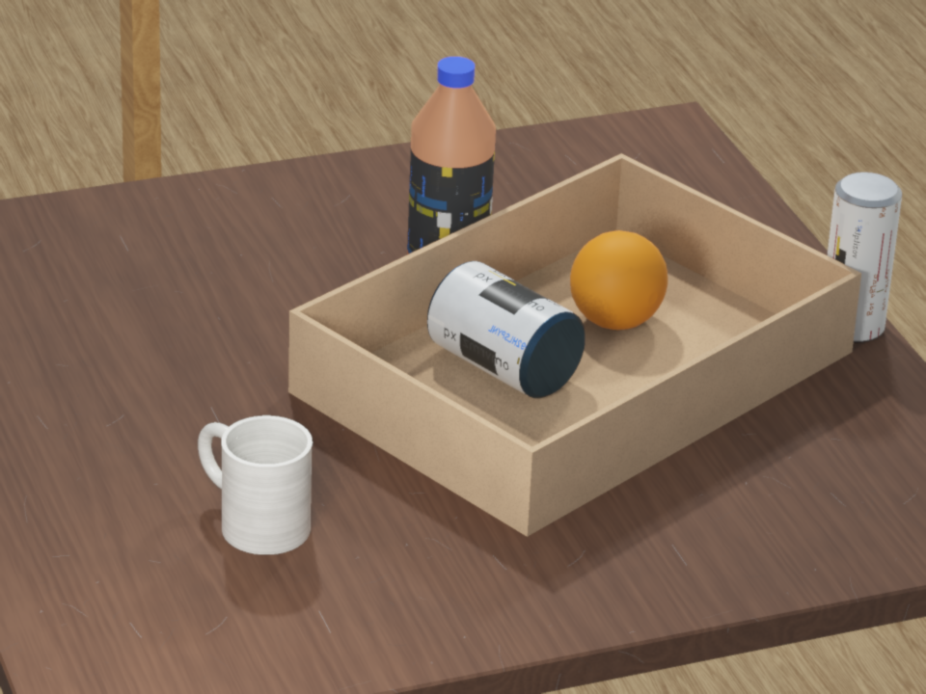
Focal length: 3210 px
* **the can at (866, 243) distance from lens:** 8 feet
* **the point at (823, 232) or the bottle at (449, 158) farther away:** The point at (823, 232)
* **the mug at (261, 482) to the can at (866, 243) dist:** 2 feet
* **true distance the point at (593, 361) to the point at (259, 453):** 1 foot
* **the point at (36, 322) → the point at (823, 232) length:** 7 feet
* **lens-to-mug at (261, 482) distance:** 8 feet
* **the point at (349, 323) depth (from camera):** 8 feet
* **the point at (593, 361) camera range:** 8 feet
